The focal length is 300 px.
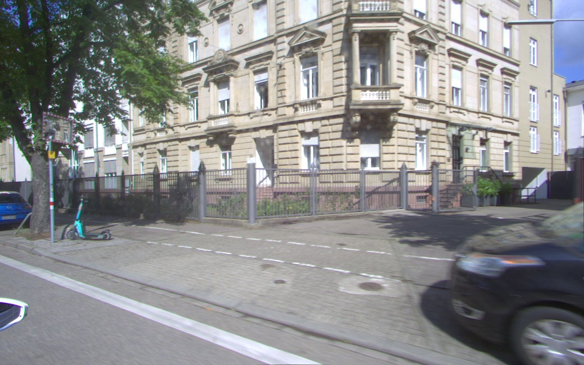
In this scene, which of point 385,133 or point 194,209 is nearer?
point 385,133

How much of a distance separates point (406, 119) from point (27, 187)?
25.8 metres

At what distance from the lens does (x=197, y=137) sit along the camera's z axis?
20.4 m

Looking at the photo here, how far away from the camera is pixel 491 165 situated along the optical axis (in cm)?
1912

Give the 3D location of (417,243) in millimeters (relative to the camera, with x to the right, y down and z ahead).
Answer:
(2993, 1277, 7168)

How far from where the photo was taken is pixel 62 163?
1248 inches

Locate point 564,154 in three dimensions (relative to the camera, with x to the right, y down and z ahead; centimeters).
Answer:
(2247, -268, 2470)

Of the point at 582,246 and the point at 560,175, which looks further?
the point at 560,175

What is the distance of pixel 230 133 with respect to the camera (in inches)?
719

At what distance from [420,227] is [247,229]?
18.1 feet

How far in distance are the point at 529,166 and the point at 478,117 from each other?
23.1 ft

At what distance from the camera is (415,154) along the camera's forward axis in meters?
15.1

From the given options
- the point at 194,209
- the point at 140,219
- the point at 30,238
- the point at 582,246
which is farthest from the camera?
the point at 194,209

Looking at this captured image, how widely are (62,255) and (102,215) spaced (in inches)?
349

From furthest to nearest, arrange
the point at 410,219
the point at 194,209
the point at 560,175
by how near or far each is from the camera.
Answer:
the point at 560,175 → the point at 194,209 → the point at 410,219

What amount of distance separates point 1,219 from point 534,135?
31.2 m

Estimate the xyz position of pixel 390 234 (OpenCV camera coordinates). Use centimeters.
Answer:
(271, 124, 827)

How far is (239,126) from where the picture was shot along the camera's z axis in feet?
59.6

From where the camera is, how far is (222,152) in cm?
1950

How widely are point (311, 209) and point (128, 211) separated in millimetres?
9560

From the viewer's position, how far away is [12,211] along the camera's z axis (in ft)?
37.9

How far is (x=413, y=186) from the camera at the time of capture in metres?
15.1

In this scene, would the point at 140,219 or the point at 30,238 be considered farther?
the point at 140,219
